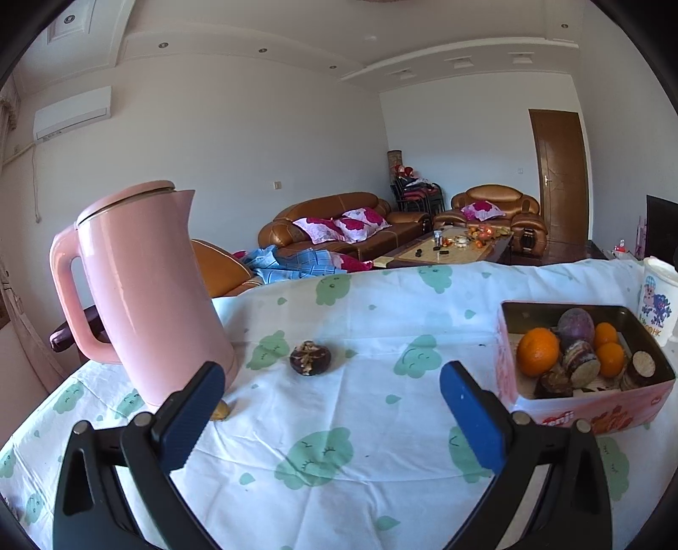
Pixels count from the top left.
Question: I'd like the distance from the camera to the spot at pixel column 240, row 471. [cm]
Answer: about 16 centimeters

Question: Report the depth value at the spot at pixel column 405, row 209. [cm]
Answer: about 384 centimeters

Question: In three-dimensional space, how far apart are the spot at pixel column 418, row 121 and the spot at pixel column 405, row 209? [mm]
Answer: about 1680 millimeters

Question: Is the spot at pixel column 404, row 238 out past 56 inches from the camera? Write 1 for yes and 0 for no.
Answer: 1

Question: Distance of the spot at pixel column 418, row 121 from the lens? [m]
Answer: about 3.58 meters

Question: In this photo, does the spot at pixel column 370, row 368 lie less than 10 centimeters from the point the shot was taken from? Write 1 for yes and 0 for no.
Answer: 0

